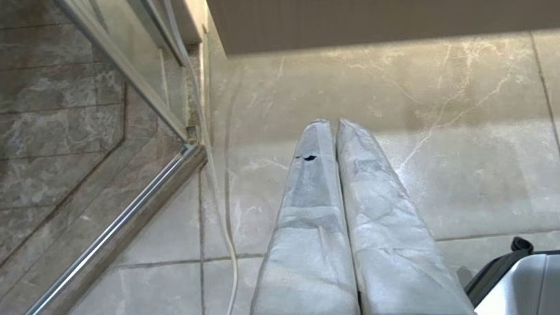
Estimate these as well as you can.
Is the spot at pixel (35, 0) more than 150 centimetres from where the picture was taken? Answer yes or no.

No

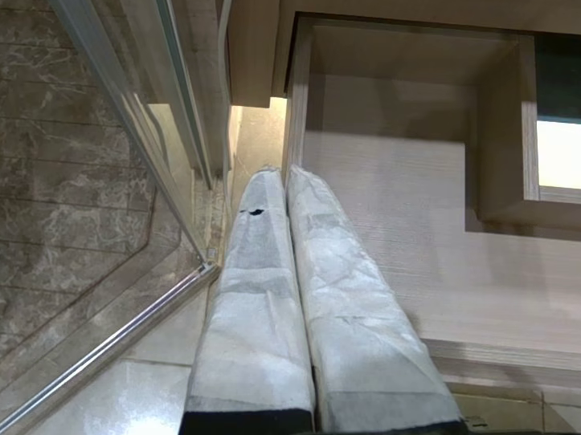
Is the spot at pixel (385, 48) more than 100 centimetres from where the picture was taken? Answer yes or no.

No

